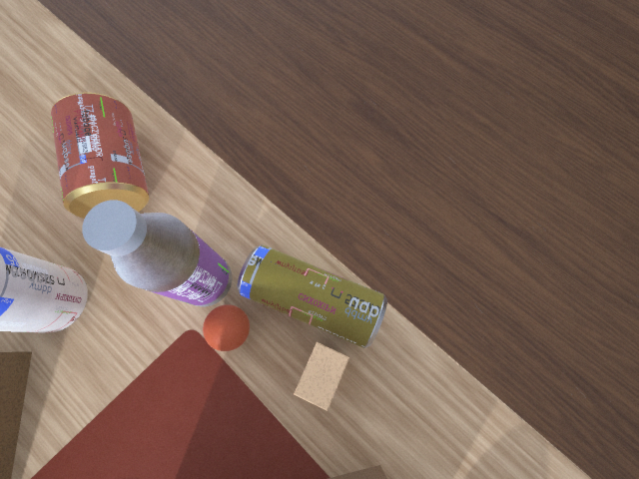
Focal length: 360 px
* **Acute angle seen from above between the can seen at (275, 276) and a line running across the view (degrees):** 23
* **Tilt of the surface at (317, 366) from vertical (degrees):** 90
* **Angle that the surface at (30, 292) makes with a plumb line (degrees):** 0
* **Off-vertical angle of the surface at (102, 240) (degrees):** 90
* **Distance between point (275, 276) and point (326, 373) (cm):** 10
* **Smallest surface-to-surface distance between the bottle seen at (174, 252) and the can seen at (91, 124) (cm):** 7
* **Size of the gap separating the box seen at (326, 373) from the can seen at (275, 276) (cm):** 1
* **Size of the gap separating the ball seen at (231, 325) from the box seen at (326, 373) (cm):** 6
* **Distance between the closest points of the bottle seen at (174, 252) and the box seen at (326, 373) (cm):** 10
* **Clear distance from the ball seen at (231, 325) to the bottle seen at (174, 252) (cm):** 1
